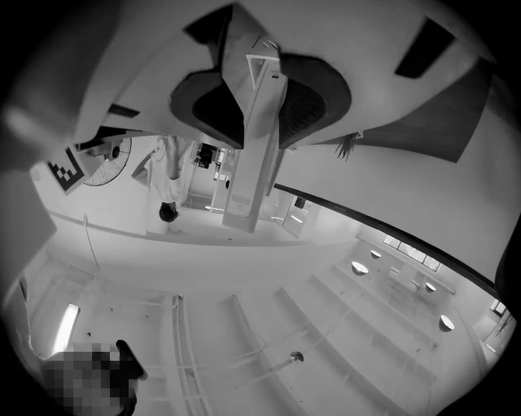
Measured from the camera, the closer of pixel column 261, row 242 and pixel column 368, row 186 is pixel column 368, row 186.
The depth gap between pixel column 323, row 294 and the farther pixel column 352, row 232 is 1.64 meters.
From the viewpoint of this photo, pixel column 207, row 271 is 1.92 meters away.
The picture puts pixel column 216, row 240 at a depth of 2.00 meters.
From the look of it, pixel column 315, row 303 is 2.74 meters from the camera.
